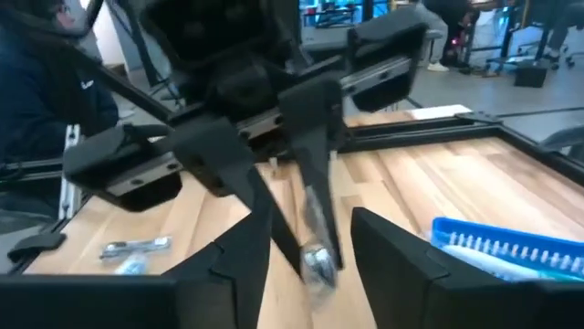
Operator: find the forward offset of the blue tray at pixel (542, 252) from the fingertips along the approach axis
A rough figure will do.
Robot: 12 centimeters
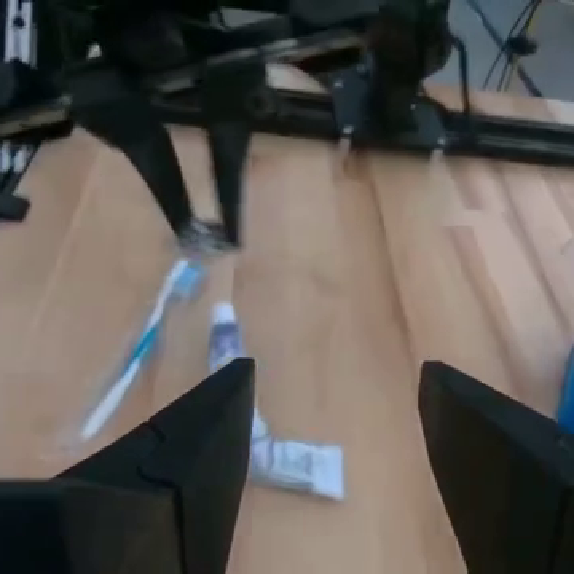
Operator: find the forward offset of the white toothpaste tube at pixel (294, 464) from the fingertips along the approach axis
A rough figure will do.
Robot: 15 centimeters
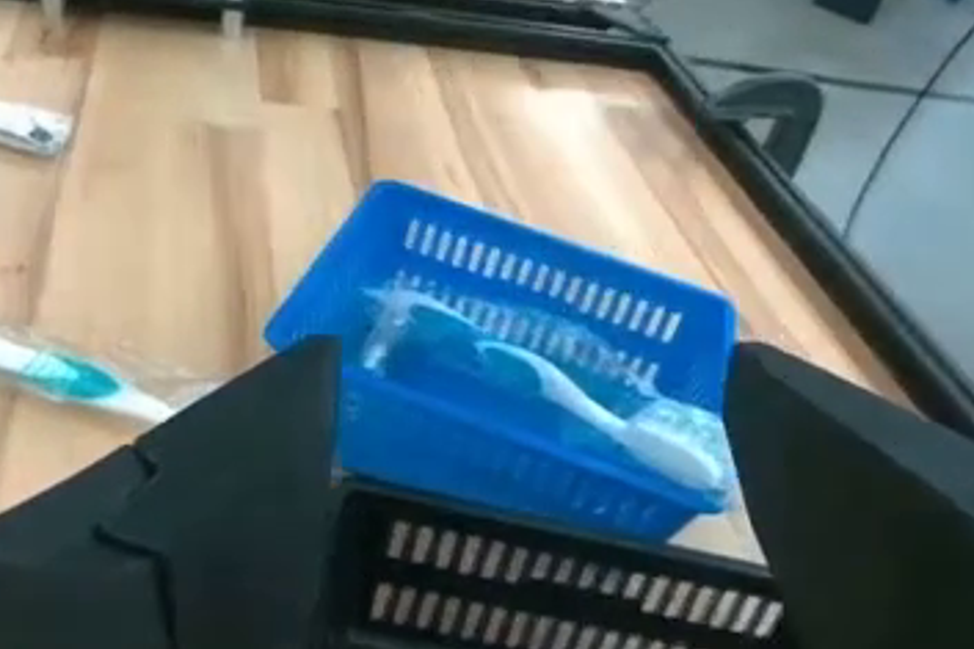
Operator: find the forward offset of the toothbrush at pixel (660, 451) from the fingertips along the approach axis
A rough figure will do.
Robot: 13 centimeters
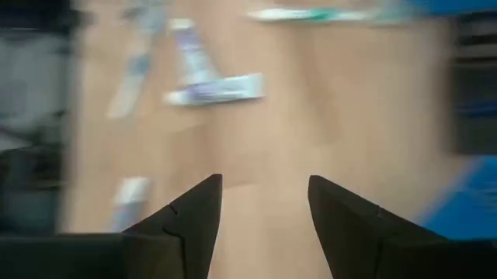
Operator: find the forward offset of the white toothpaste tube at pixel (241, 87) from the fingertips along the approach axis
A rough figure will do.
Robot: 18 centimeters
